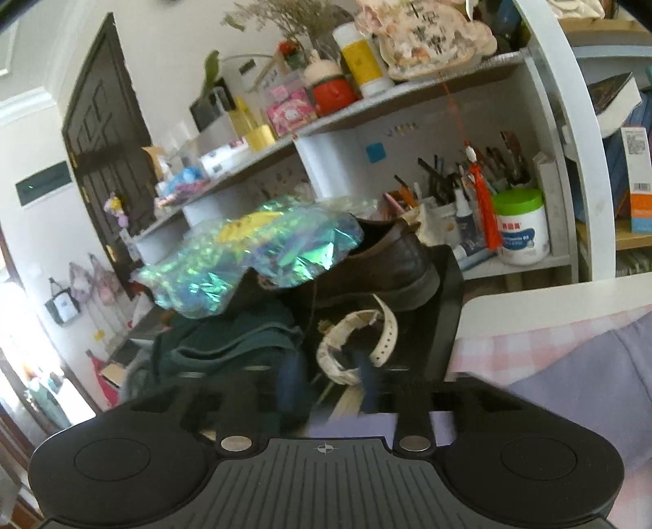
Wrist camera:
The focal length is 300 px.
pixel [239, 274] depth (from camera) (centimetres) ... 33
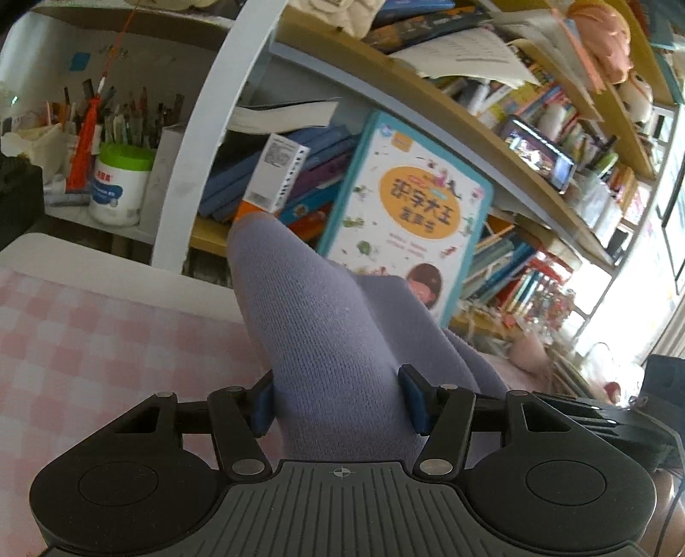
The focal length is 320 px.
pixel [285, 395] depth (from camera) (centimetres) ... 11
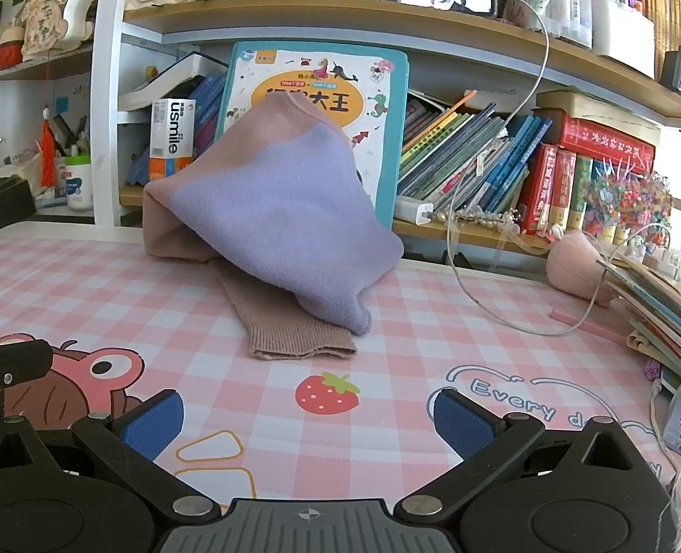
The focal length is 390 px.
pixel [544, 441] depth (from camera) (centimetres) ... 8
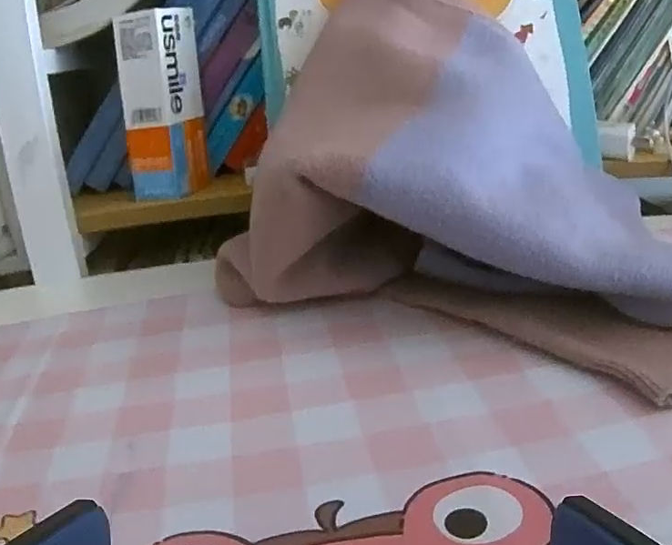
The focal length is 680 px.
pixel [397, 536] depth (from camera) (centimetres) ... 20
